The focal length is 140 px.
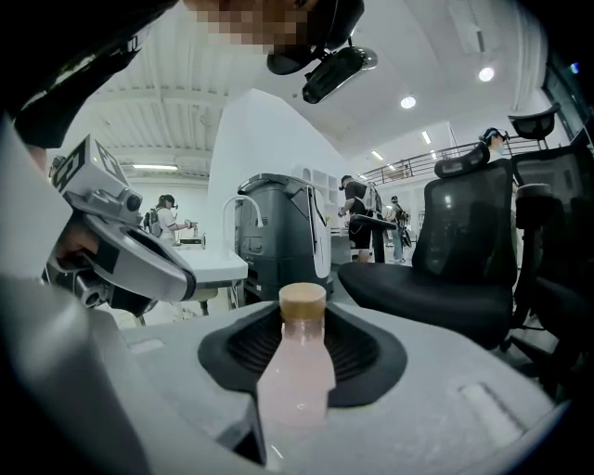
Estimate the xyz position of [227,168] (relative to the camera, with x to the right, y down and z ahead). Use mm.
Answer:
(-643, -612, 1142)

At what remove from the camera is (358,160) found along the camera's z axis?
700.7cm

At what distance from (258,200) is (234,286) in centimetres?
66.4

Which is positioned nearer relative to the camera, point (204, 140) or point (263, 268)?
point (263, 268)

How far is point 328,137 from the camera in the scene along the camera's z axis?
5991 millimetres

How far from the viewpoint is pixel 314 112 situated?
4576 mm

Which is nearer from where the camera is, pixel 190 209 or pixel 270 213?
pixel 270 213

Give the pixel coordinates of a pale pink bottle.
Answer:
(297, 371)

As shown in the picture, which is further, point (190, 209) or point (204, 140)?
point (190, 209)

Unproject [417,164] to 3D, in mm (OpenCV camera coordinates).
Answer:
(4658, -2756, 4178)

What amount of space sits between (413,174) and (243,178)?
6.233 m

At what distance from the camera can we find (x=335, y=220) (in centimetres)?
285.8

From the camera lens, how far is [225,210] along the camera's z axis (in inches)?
27.42

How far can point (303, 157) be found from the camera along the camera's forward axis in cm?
263.2

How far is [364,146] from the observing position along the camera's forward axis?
5965mm

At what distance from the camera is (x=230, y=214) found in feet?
3.844

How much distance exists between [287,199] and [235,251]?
26.92 inches

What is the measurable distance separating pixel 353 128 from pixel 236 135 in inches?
251.35
